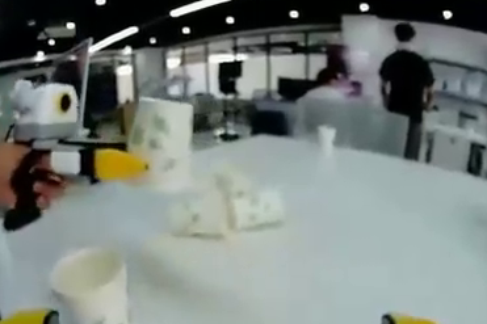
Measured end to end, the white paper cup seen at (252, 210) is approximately 8.8 centimetres.
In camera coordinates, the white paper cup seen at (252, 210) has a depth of 45.0 centimetres.
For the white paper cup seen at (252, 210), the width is 6.0 centimetres.
